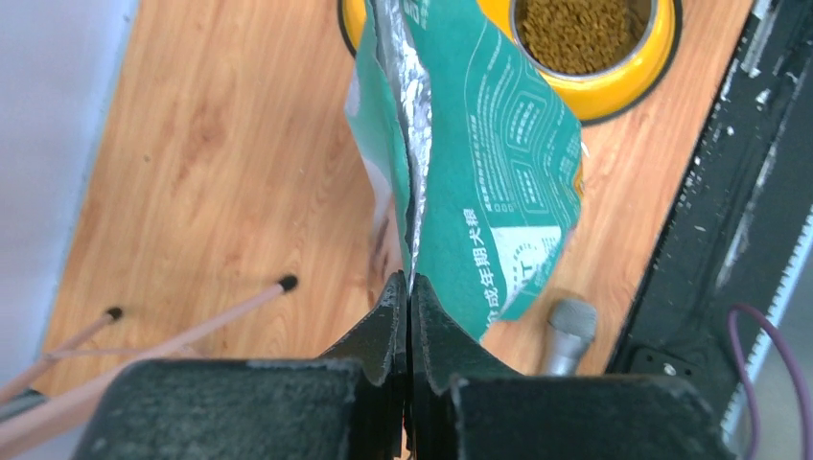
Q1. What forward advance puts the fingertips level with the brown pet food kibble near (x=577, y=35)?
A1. Approximately 35.0 cm.

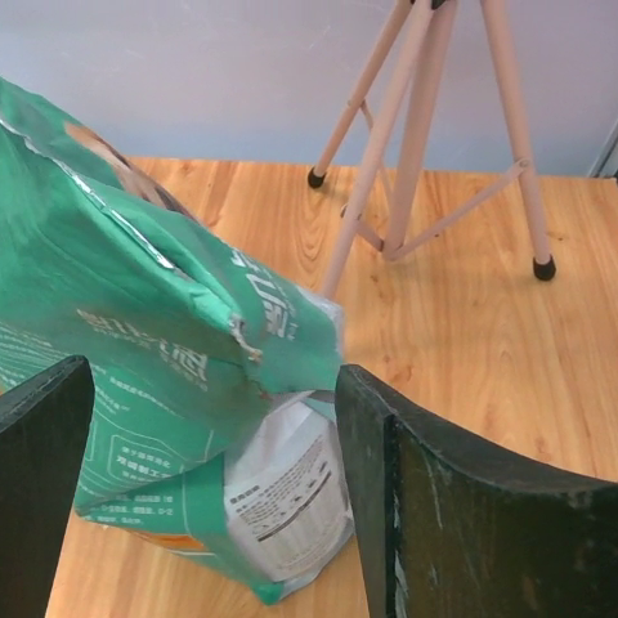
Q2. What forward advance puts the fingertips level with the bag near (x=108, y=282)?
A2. Approximately 3.4 cm.

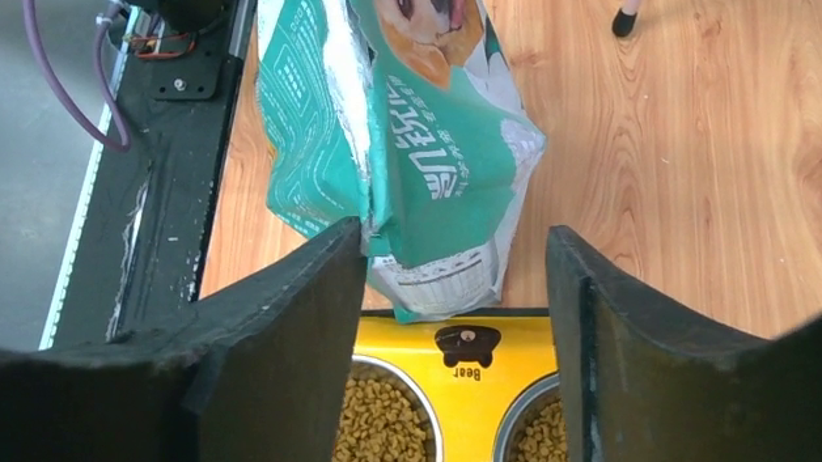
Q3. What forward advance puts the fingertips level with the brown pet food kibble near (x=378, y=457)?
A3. Approximately 1.8 cm.

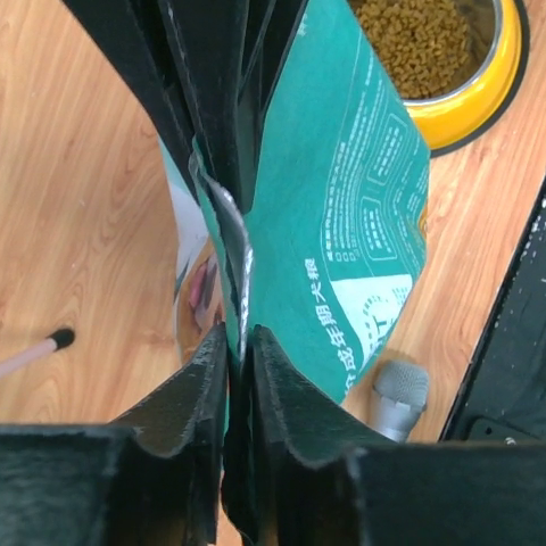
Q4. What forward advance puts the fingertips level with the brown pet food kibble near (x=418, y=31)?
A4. Approximately 36.4 cm.

